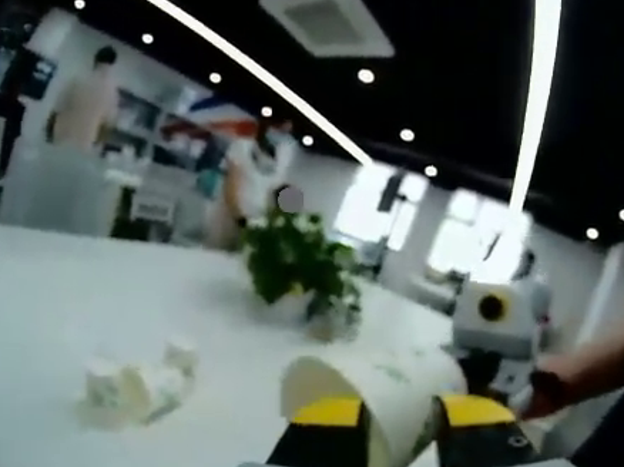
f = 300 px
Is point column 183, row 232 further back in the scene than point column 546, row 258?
No.

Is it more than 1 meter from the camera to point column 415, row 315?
Yes.

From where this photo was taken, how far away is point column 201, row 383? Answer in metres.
It's about 0.46 meters away.

